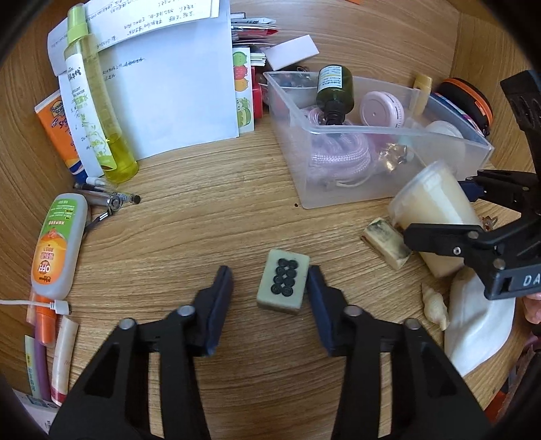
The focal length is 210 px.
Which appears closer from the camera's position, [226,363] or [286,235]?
[226,363]

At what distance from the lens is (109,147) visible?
15.4cm

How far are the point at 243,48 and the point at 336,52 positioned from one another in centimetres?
20.7

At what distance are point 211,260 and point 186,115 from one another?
0.165m

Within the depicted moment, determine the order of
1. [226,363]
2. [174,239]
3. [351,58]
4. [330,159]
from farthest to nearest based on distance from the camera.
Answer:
[351,58], [174,239], [330,159], [226,363]

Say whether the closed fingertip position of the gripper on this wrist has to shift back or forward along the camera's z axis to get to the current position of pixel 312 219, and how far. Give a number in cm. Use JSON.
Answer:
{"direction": "forward", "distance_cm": 2.7}

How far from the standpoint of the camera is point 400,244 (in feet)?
0.423

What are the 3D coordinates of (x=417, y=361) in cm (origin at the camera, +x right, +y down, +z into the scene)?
(4.9, 4.8, 4.4)

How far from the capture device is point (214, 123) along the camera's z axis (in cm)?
21.5

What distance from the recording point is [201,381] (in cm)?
8.5

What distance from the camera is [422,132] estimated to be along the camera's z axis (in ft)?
0.364

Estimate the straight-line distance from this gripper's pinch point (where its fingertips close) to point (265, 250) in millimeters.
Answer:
17

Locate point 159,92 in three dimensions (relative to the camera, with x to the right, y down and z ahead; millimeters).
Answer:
(-118, -134, 168)

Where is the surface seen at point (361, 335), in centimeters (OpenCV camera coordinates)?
(3.3, 4.2, 6.1)

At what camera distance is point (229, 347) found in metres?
0.099

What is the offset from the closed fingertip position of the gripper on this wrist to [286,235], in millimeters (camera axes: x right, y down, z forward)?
(12, -23, 18)

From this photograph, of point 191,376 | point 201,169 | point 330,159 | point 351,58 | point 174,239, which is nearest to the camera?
point 191,376

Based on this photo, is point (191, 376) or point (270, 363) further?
point (270, 363)

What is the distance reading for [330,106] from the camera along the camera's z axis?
0.582ft

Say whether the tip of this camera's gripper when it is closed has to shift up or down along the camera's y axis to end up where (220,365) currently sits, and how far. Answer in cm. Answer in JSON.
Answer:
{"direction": "down", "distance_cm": 4.6}

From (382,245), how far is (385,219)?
39 mm

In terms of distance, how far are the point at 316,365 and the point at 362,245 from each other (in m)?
0.089

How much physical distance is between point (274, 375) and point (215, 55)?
0.261 meters

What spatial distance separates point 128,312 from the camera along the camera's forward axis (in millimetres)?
106

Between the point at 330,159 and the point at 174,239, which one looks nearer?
the point at 330,159

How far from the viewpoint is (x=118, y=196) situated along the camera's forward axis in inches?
6.50

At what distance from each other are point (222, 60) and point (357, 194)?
0.183 m
